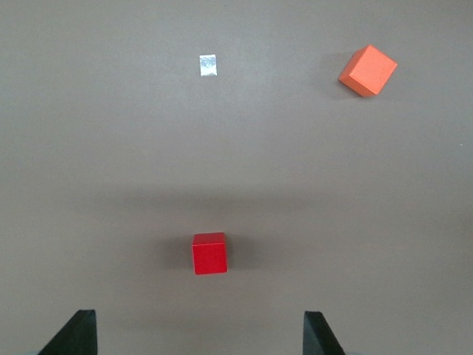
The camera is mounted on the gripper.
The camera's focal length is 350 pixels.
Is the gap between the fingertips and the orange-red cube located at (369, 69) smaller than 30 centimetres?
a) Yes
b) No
b
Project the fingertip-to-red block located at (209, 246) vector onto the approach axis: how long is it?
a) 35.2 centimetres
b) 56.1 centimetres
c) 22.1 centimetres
a
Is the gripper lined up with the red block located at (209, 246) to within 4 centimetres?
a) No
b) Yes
a
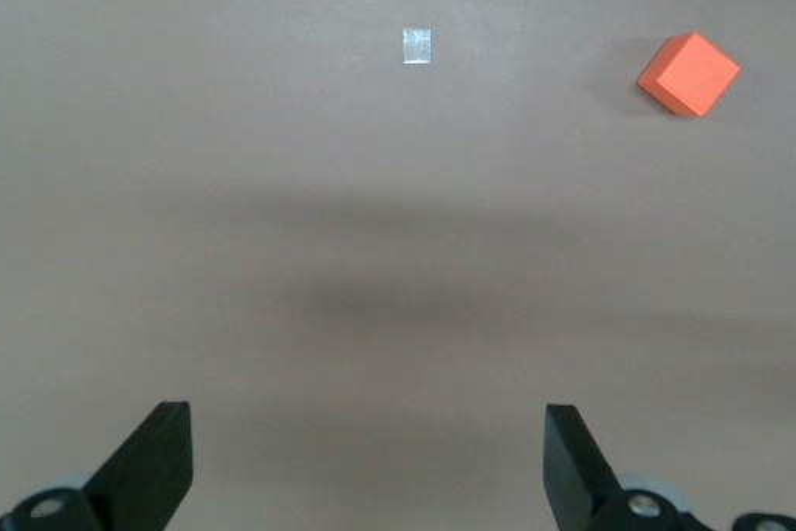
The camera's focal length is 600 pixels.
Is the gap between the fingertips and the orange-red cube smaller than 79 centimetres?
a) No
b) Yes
b
